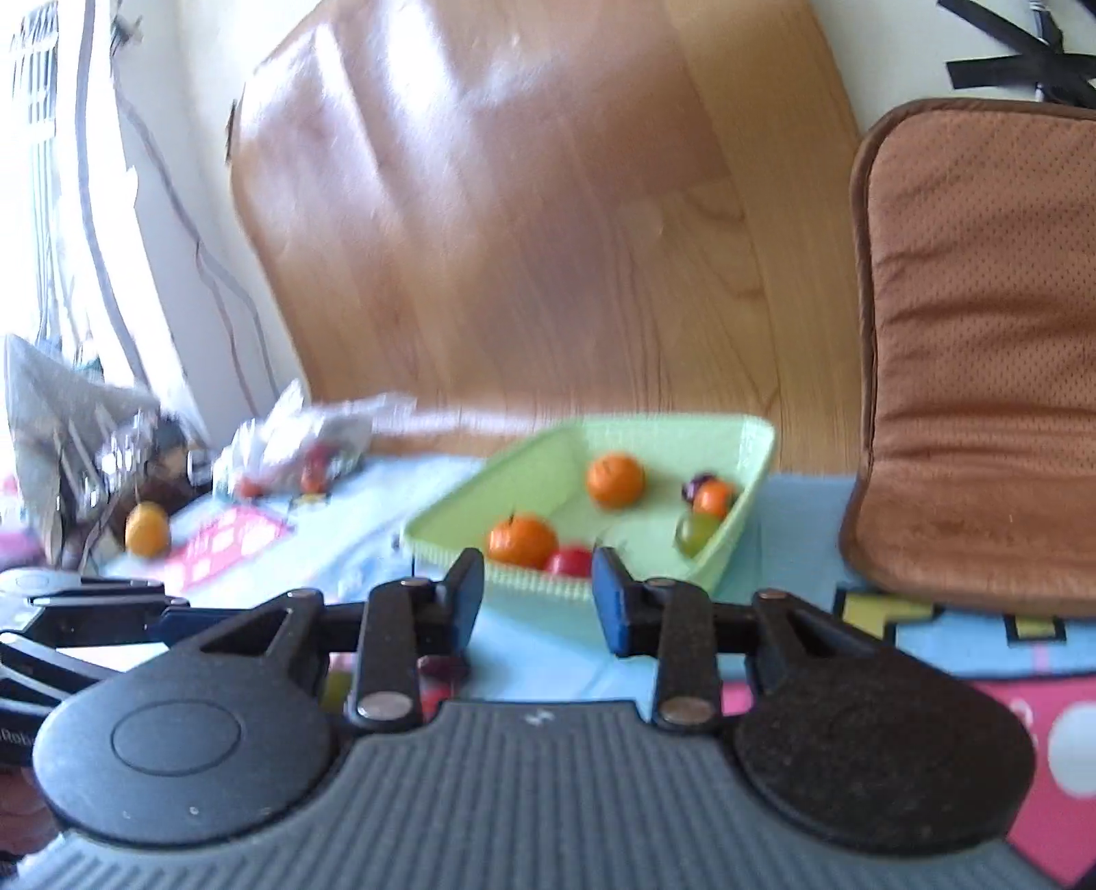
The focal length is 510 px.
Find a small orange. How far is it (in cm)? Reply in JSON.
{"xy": [614, 477], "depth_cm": 32.7}
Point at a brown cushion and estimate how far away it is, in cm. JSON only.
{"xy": [972, 505], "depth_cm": 19.9}
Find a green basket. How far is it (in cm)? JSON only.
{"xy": [538, 477], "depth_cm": 35.5}
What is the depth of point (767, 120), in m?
0.241
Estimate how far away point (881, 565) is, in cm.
19.7
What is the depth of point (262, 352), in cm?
79.9
